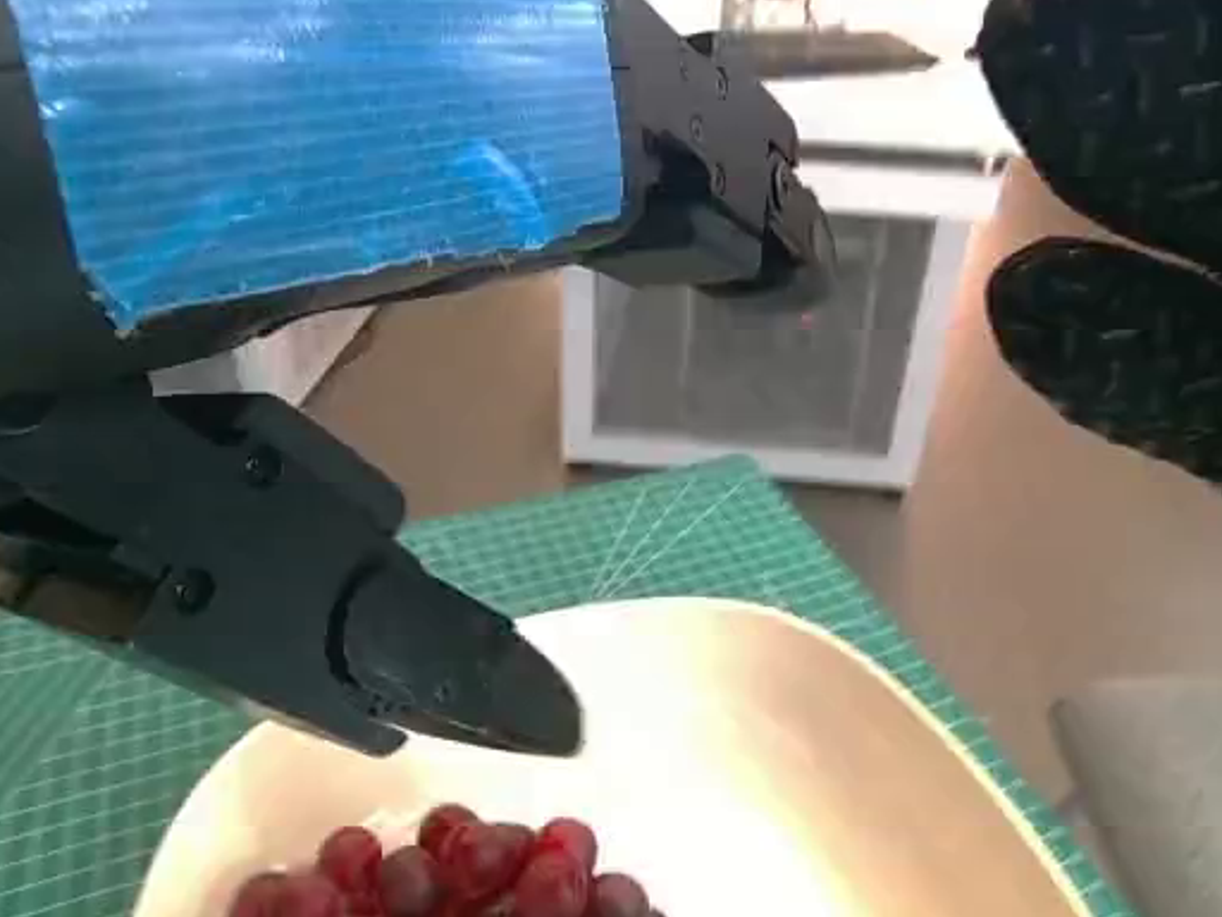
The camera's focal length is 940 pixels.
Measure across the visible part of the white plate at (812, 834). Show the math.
Real span ≈ 22.6 cm
Edges: (194, 788), (996, 788)
Apparent span = 996 - 194 = 802 px
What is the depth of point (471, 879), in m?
0.253
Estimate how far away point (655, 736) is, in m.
0.323
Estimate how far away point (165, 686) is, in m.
0.369
